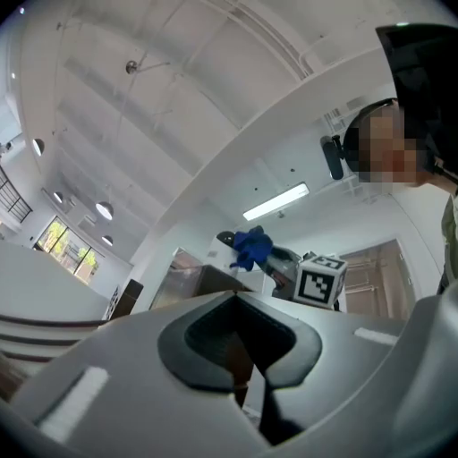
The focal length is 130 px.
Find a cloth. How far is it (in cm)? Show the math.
Location: (253, 245)
Endpoints: (233, 245), (271, 251)
Apparent size = √((271 - 233)² + (251 - 245)²) = 38 px
Physical size ≈ 8.0 cm
Distance from the camera = focal length · physical size / apparent size = 130 · 8.0 / 38 = 27.4 cm
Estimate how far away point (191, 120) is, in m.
2.00
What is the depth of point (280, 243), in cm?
279.2
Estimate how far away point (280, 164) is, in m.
2.31
